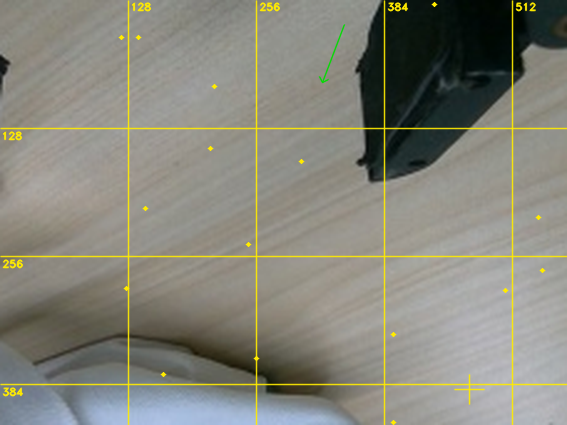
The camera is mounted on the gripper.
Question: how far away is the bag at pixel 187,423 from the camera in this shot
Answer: 196 mm

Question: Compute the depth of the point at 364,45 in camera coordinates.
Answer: 150 mm

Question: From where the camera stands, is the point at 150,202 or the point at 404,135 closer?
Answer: the point at 404,135

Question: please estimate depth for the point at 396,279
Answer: 207 mm

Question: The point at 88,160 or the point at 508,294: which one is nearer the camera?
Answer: the point at 88,160

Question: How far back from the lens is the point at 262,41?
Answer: 147 mm

